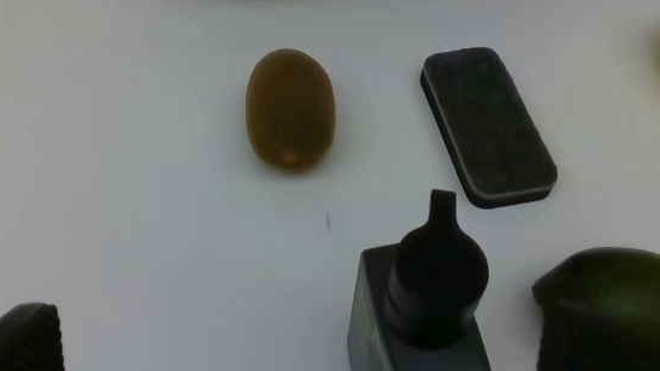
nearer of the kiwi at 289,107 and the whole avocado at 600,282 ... whole avocado
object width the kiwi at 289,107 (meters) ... 0.053
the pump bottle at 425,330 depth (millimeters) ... 267
